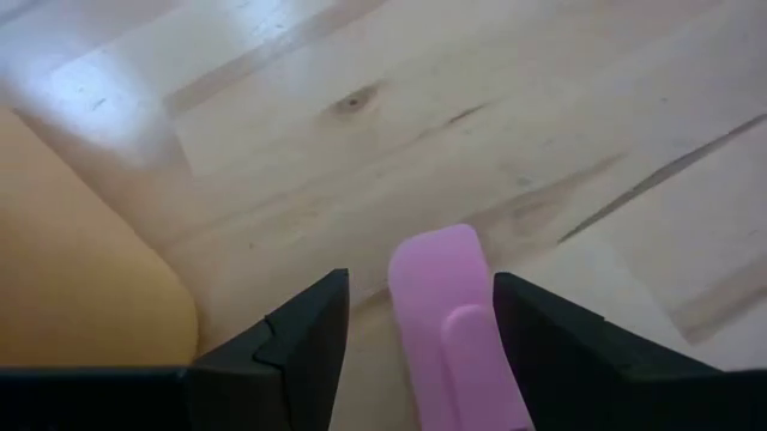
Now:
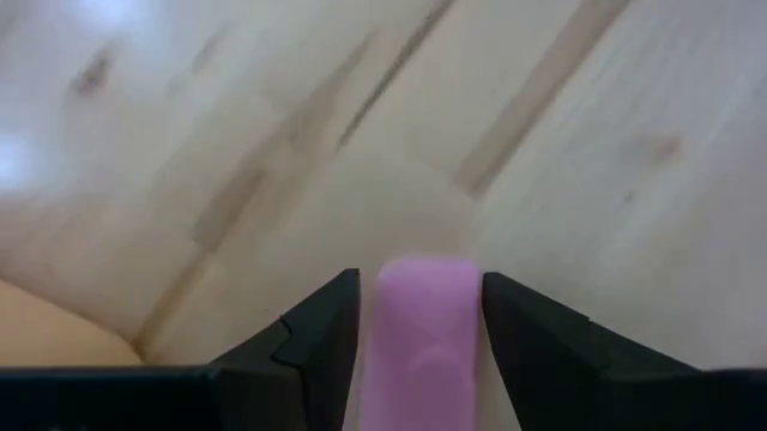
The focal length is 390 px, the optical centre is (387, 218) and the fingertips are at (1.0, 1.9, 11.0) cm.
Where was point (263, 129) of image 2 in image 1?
[492, 199]
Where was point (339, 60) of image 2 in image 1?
[582, 164]
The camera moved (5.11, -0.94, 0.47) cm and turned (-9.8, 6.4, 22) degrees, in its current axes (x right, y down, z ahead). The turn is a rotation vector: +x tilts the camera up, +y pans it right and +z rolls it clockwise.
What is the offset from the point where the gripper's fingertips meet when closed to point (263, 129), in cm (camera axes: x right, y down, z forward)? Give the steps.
Match in image 1: (492, 199)
Lens distortion: small
With the camera's turn undone = (492, 199) rotated by (9.8, -6.4, -22) degrees = (422, 103)
Parallax in x = 422 - 263 = 159 px
Pixels from centre = 422 - 387 = 35 px
Depth = (focal length * move right - pixels from centre * move ahead) / parallax = (390 * 5.11 - 35 * 0.47) / 159 = (1992.9 - 16.45) / 159 = 1976.45 / 159 = 12.4 cm
Right of the camera = (x - centre x) * depth / focal length = (263 - 387) * 12.4 / 390 = -3.9 cm
Down from the camera = (y - centre y) * depth / focal length = (129 - 218) * 12.4 / 390 = -2.8 cm
From the fingertips = (right, down, depth) - fingertips = (-3.9, -2.8, 12.4) - (1.0, 1.9, 11.0) = (-4.9, -4.7, 1.4) cm
Would closing now pinch that exact spot? no
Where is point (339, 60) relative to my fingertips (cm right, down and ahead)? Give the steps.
Match in image 1: (582, 164)
Lens distortion: small
With the camera's turn undone = (582, 164) rotated by (9.8, -6.4, -22) degrees = (493, 36)
Parallax in x = 493 - 339 = 154 px
Pixels from centre = 493 - 387 = 106 px
Depth = (focal length * move right - pixels from centre * move ahead) / parallax = (390 * 5.11 - 106 * 0.47) / 154 = (1992.9 - 49.82) / 154 = 1943.08 / 154 = 12.6 cm
Right of the camera = (x - centre x) * depth / focal length = (339 - 387) * 12.6 / 390 = -1.6 cm
Down from the camera = (y - centre y) * depth / focal length = (60 - 218) * 12.6 / 390 = -5.1 cm
From the fingertips = (right, down, depth) - fingertips = (-1.6, -5.1, 12.6) - (1.0, 1.9, 11.0) = (-2.6, -7.0, 1.6) cm
Would closing now pinch that exact spot? no
